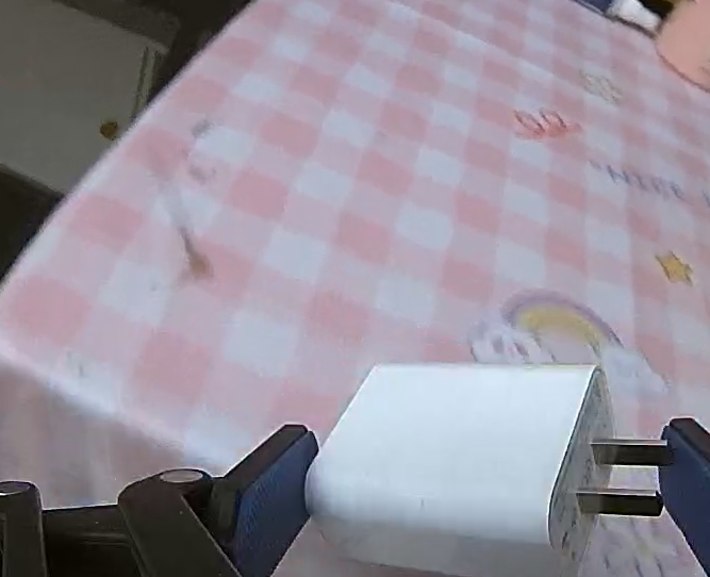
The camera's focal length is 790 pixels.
measured depth of the pink checked table near (407, 105): 0.45 m.
depth order the point at (593, 58) vs the white plug charger near (459, 474) - farther: The point at (593, 58).
distant one of the point at (589, 48), the point at (158, 108): The point at (589, 48).
depth reading for the point at (114, 493): 0.28 m.
more distant of the point at (532, 101) / the point at (347, 336): The point at (532, 101).
distance from camera to the point at (645, 108): 0.57 m.
spatial distance the white plug charger near (459, 474) to the pink checked table near (407, 105): 0.35 m.
